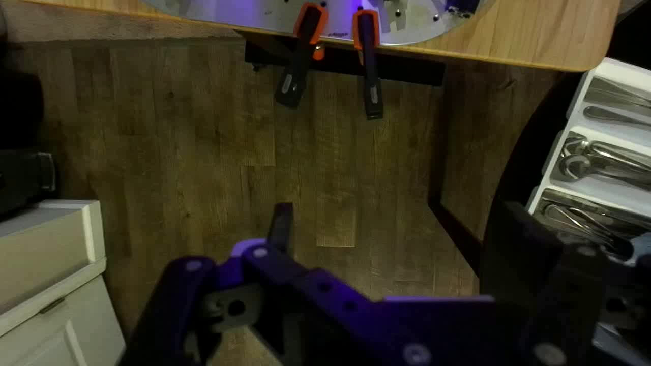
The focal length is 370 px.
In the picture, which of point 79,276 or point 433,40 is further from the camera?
point 79,276

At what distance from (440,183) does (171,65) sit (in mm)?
1300

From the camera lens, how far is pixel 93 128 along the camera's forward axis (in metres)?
1.730

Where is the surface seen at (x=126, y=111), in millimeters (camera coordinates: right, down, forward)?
(-914, -331, 1699)

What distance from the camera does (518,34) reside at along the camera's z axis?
43.8cm

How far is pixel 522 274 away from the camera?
139mm

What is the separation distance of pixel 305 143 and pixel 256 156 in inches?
9.34

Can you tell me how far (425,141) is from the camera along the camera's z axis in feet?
5.374

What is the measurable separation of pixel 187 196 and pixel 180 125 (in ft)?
1.095

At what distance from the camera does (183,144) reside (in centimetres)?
171.1

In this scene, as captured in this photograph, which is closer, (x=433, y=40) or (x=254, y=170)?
(x=433, y=40)

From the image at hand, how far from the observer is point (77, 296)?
1737mm

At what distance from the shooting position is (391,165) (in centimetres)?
166.7

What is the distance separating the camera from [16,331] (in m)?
1.438

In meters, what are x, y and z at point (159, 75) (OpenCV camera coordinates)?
(-0.743, -0.478, 1.652)

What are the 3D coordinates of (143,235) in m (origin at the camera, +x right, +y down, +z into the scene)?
(-0.902, 0.252, 1.828)

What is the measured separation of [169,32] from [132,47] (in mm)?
201

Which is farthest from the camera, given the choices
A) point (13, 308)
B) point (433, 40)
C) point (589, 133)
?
point (13, 308)

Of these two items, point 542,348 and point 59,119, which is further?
point 59,119

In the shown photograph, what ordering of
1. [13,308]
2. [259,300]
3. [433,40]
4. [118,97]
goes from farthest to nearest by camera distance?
[118,97] → [13,308] → [433,40] → [259,300]

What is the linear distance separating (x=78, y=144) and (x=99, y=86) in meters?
0.299

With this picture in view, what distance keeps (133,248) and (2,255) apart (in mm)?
523

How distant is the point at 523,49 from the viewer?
1.444 ft
